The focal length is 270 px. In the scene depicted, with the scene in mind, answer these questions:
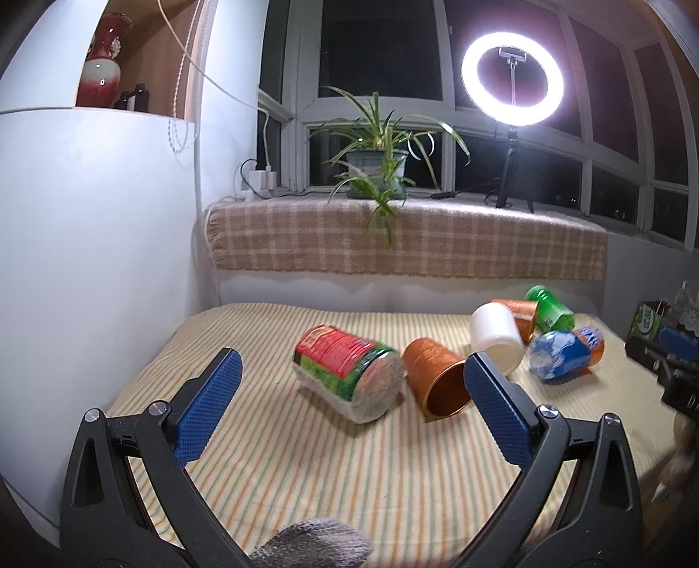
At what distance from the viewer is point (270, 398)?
27.8 centimetres

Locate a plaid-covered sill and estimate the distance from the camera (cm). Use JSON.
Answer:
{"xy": [406, 236], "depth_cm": 48.1}

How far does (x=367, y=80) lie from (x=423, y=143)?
0.416 m

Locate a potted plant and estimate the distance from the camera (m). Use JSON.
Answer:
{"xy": [378, 173], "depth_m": 0.439}

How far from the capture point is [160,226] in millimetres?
391

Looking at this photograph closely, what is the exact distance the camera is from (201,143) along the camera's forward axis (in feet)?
1.521

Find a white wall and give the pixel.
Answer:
[96,262]

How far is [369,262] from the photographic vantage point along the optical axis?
19.83 inches

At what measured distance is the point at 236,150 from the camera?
61.6cm

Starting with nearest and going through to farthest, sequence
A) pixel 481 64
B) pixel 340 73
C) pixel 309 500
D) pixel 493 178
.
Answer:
pixel 309 500 → pixel 481 64 → pixel 340 73 → pixel 493 178

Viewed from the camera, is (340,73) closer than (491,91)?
No

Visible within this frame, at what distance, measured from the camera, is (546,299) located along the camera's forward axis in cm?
39.7

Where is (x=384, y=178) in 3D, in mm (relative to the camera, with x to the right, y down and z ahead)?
(58, -164, 428)

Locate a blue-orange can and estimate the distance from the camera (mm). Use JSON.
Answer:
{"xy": [568, 354], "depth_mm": 253}

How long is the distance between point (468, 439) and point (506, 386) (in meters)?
0.205

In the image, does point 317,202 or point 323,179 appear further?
point 323,179

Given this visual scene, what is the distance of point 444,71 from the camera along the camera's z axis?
0.939m

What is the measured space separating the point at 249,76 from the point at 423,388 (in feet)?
2.842

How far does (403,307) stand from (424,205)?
8.10 inches

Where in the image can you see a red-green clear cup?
[347,374]

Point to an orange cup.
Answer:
[437,379]

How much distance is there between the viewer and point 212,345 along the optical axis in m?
0.369

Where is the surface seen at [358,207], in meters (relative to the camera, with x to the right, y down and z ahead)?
(0.016, -0.125, 0.474)
